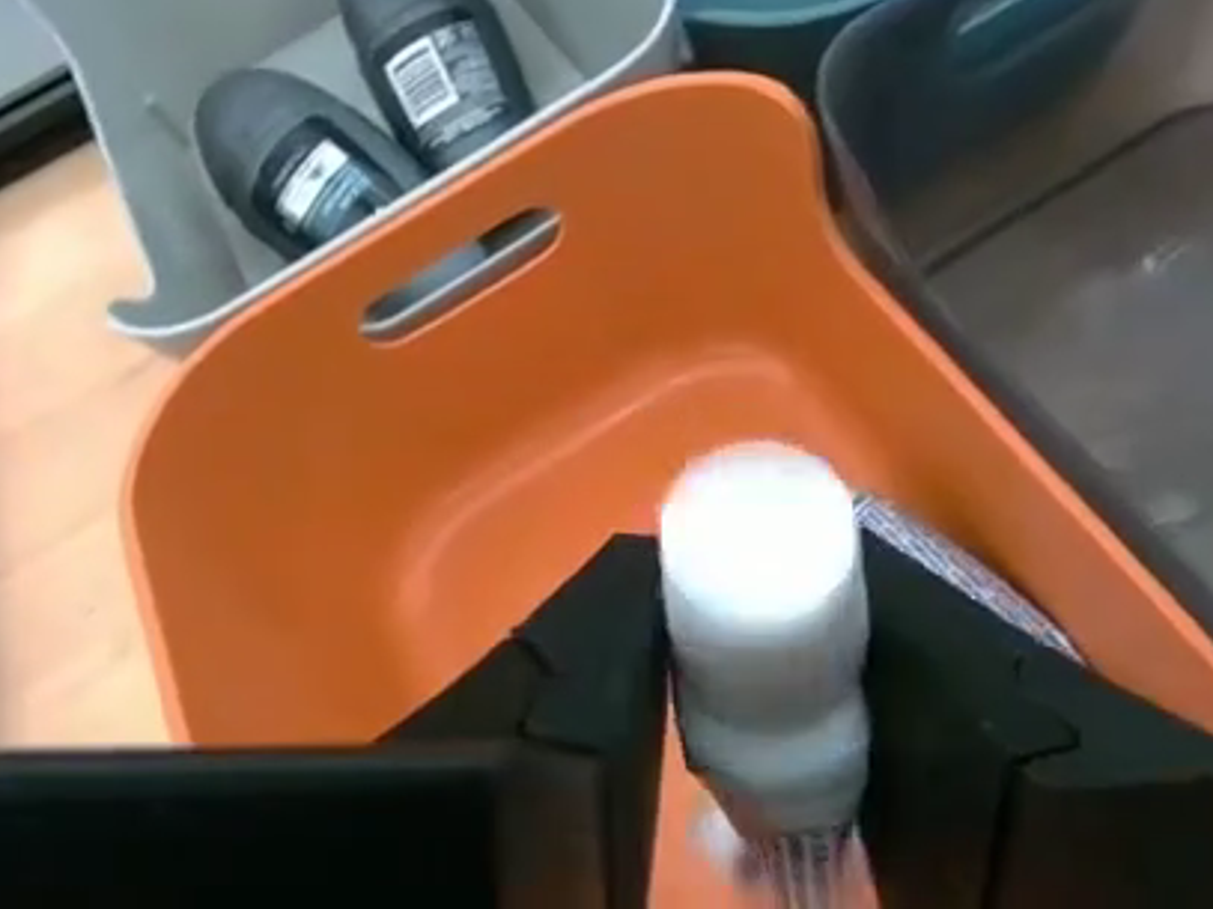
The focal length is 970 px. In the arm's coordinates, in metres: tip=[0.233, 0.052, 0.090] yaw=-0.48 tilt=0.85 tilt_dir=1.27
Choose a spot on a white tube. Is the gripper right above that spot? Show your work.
White tube: at (761, 579)
Spot straight below the gripper: (734, 550)
Error right in the image ≈ 0.005 m
Error up in the image ≈ -0.012 m
Image right, in the arm's axes = (cos(yaw), sin(yaw)) = (cos(-0.48), sin(-0.48)) = (0.887, -0.462)
Image up, in the arm's axes = (-sin(yaw), cos(yaw)) = (0.462, 0.887)
Move = error right * image right + error up * image up = 0.005 * (0.887, -0.462) + (-0.012) * (0.462, 0.887) = (-0.001, -0.013) m
Goal = tip + move = (0.233, 0.052) + (-0.001, -0.013) = (0.232, 0.039) m
Distance to move = sqrt((-0.001)^2 + (-0.013)^2) = 0.013 m
Lined up (within 0.02 m)? 0.013 < 0.02, so yes
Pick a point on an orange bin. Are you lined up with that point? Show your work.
Orange bin: at (400, 523)
Spot straight below the gripper: (734, 550)
Error right in the image ≈ -0.089 m
Error up in the image ≈ 0.041 m
Image right, in the arm's axes = (cos(yaw), sin(yaw)) = (cos(-0.48), sin(-0.48)) = (0.887, -0.462)
Image up, in the arm's axes = (-sin(yaw), cos(yaw)) = (0.462, 0.887)
Move = error right * image right + error up * image up = -0.089 * (0.887, -0.462) + 0.041 * (0.462, 0.887) = (-0.060, 0.077) m
Goal = tip + move = (0.233, 0.052) + (-0.060, 0.077) = (0.173, 0.129) m
Distance to move = sqrt((-0.060)^2 + 0.077^2) = 0.098 m
Lined up (within 0.02 m)? 0.098 >= 0.02, so no
